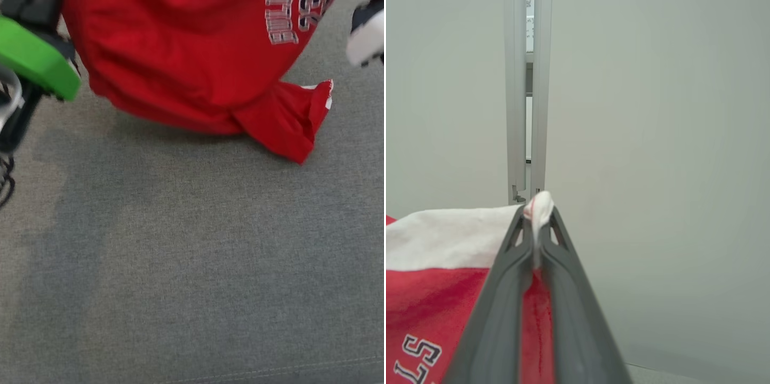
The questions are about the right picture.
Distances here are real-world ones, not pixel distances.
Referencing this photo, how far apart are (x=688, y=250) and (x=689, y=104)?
271mm

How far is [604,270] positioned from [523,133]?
0.340 m

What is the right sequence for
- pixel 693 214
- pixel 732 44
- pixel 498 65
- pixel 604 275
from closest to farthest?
pixel 732 44
pixel 498 65
pixel 693 214
pixel 604 275

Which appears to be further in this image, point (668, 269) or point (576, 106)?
point (668, 269)

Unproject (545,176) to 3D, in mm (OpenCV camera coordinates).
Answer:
(-66, -32, 537)

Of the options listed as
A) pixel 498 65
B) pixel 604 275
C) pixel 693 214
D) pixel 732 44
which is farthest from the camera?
pixel 604 275

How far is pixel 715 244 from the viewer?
54.9cm

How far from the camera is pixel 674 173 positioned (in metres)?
0.514

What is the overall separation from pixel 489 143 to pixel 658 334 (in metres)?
0.561

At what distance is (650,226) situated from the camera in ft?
1.801

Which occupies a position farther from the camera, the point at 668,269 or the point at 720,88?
the point at 668,269

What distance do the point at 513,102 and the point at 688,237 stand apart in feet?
1.392

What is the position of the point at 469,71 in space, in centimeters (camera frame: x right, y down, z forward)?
(-21.1, -23.8, 48.5)

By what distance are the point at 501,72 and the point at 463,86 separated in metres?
0.085

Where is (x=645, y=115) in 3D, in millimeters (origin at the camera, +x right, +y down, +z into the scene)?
(114, -133, 486)

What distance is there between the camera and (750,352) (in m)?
0.617

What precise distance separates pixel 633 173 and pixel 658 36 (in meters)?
0.228

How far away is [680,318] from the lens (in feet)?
1.994

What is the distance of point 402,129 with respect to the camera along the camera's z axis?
1.742 feet

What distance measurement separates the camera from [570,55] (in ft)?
1.528

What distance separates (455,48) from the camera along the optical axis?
474 millimetres

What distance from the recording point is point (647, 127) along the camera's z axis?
1.616 feet

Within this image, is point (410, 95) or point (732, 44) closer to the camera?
point (732, 44)
